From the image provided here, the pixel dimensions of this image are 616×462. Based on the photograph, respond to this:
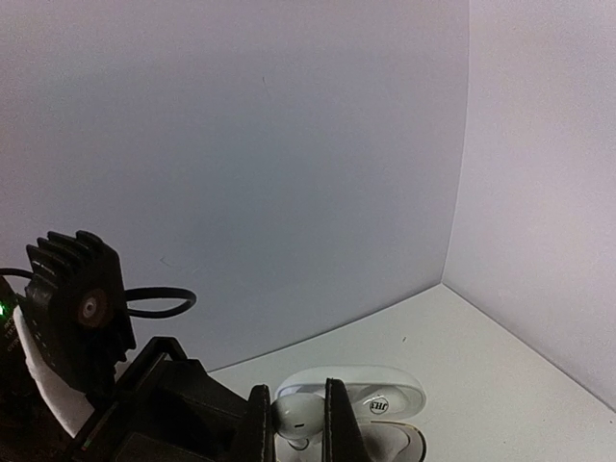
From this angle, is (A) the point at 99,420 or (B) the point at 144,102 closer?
(A) the point at 99,420

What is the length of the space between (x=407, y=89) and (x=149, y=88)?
381 mm

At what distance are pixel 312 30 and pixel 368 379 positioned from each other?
1.364 ft

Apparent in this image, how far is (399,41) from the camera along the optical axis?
17.25 inches

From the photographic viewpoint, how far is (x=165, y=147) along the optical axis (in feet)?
1.178

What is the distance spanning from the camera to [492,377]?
0.465 metres

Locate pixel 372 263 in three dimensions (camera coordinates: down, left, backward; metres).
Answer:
(0.057, -0.129, -0.591)

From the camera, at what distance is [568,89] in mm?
360

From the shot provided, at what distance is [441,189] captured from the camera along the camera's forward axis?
604 mm

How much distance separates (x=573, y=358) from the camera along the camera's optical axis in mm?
435

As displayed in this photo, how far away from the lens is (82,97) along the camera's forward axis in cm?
29.1

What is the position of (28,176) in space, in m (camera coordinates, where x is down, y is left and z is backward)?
(-0.064, 0.316, -0.290)

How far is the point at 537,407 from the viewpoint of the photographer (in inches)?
15.37

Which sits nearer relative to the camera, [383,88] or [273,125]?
[273,125]

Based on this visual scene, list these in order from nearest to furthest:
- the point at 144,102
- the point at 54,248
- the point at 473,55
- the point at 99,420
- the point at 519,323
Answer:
1. the point at 54,248
2. the point at 99,420
3. the point at 144,102
4. the point at 473,55
5. the point at 519,323

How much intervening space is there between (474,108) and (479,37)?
0.456 feet

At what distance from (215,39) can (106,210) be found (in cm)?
24.0

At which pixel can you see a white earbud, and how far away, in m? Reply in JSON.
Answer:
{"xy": [299, 422], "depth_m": 0.085}
